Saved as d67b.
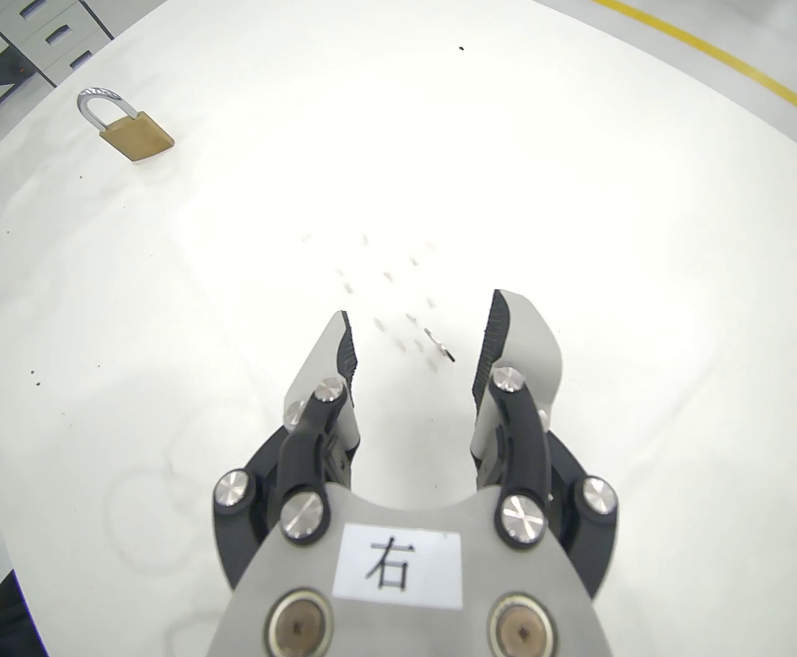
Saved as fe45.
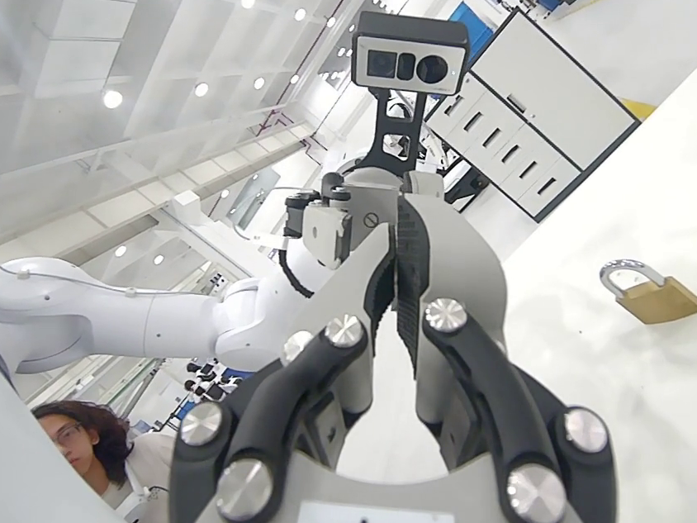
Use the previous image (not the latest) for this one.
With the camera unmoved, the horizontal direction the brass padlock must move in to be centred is right.
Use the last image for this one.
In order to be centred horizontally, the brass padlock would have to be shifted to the left.
